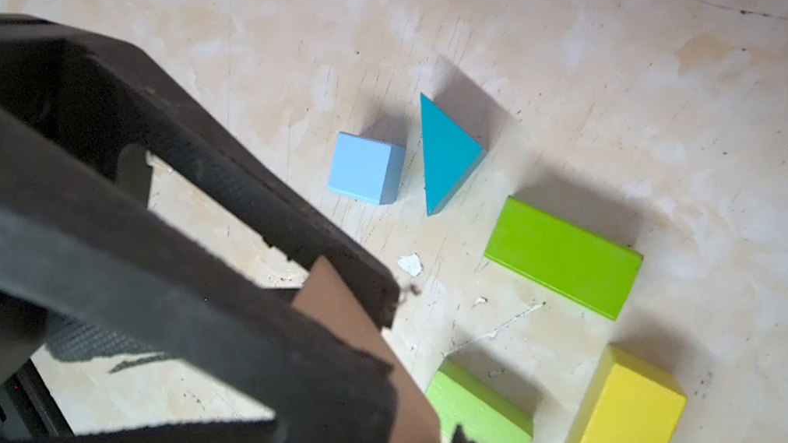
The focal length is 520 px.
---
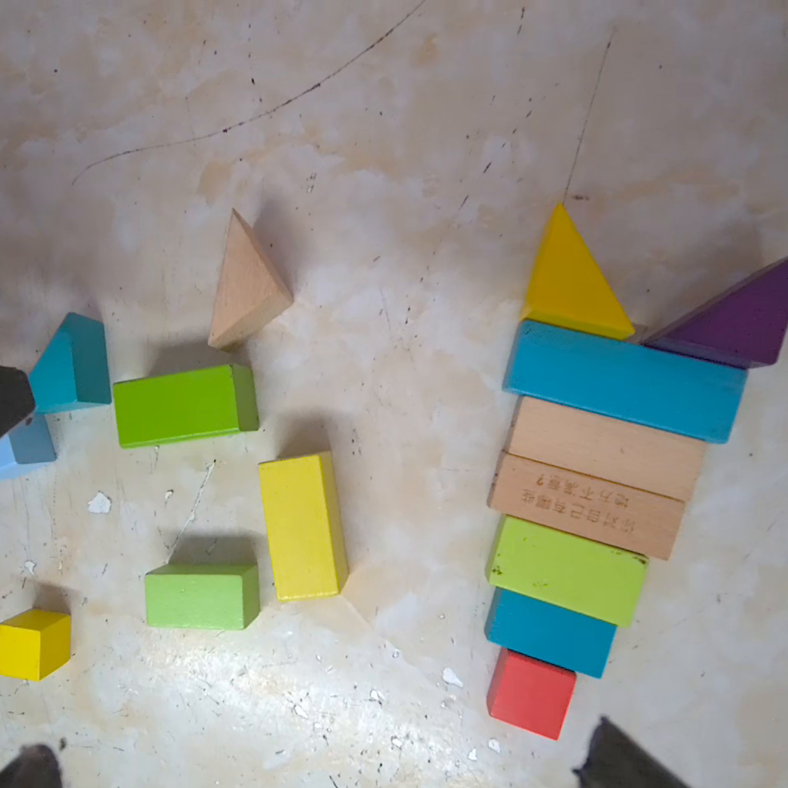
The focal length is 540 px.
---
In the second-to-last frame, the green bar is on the right.
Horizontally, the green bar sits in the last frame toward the left.
